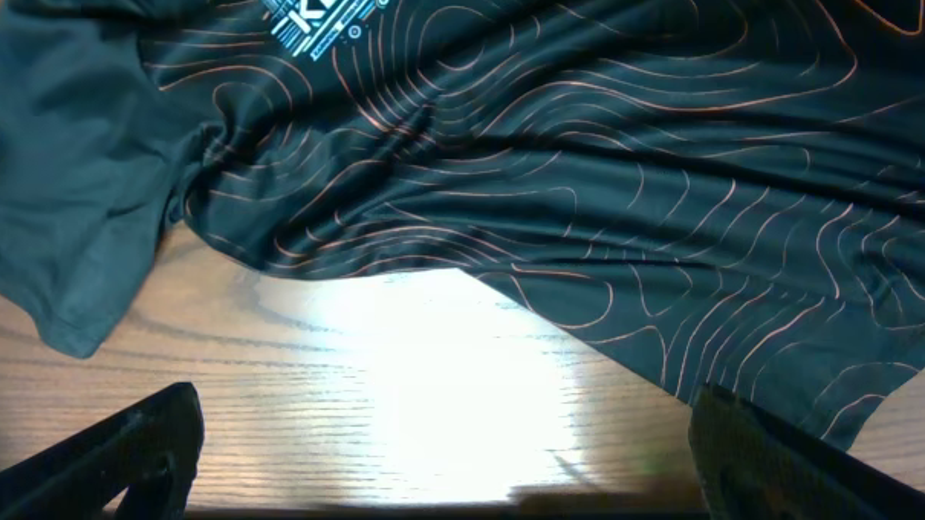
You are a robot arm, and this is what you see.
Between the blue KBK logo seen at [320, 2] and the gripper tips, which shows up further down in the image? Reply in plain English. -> In the image, the gripper tips appear further down.
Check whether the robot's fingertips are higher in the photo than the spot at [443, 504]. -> Yes.
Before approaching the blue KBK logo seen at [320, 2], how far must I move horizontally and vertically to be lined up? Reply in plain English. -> I'd say 0.067 meters to the left and 0.078 meters up.
